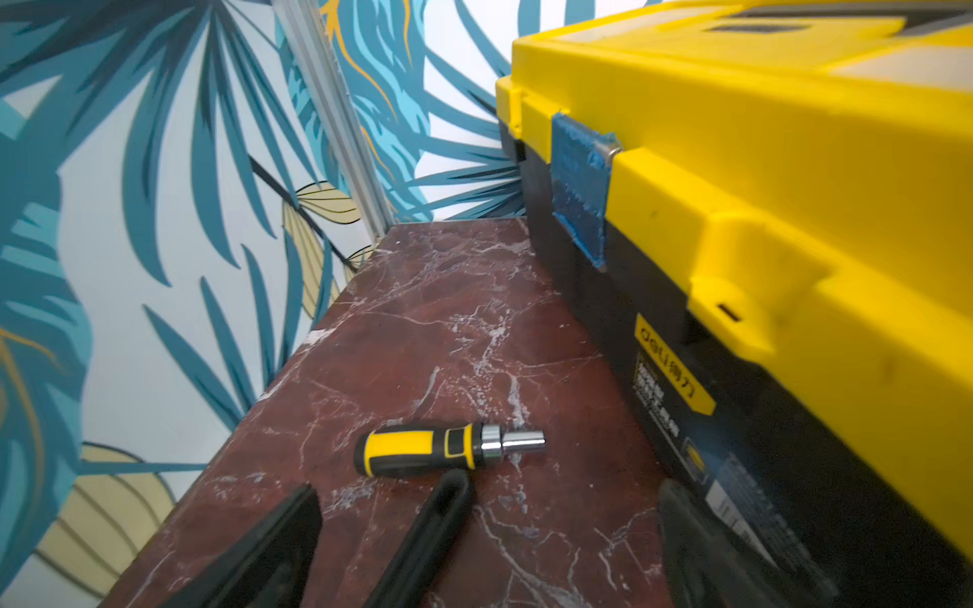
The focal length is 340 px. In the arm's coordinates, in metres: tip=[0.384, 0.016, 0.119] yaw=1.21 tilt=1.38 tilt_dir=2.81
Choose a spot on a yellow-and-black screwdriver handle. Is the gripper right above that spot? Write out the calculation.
Yellow-and-black screwdriver handle: pixel (437, 449)
Where the gripper would land: below the picture
Offset right in the picture ~ -0.039 m
Offset up in the picture ~ 0.064 m
Picture right, in the arm's axes = (cos(yaw), sin(yaw)) = (cos(1.21), sin(1.21)) = (0.353, 0.936)
Picture up, in the arm's axes = (-sin(yaw), cos(yaw)) = (-0.936, 0.353)
Move = offset right * picture right + offset up * picture up = -0.039 * (0.353, 0.936) + 0.064 * (-0.936, 0.353) = (-0.074, -0.014) m
Goal = tip + move = (0.384, 0.016) + (-0.074, -0.014) = (0.310, 0.002) m
Length of the move = sqrt((-0.074)**2 + (-0.014)**2) = 0.075 m
Lined up (within 0.02 m)? 0.075 >= 0.02, so no
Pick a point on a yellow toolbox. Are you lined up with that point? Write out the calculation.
Yellow toolbox: pixel (763, 210)
Where the gripper would land: below the picture
Offset right in the picture ~ 0.080 m
Offset up in the picture ~ 0.039 m
Picture right, in the arm's axes = (cos(yaw), sin(yaw)) = (cos(1.21), sin(1.21)) = (0.353, 0.936)
Picture up, in the arm's axes = (-sin(yaw), cos(yaw)) = (-0.936, 0.353)
Move = offset right * picture right + offset up * picture up = 0.080 * (0.353, 0.936) + 0.039 * (-0.936, 0.353) = (-0.008, 0.089) m
Goal = tip + move = (0.384, 0.016) + (-0.008, 0.089) = (0.376, 0.105) m
Length of the move = sqrt((-0.008)**2 + 0.089**2) = 0.089 m
Lined up (within 0.02 m)? 0.089 >= 0.02, so no
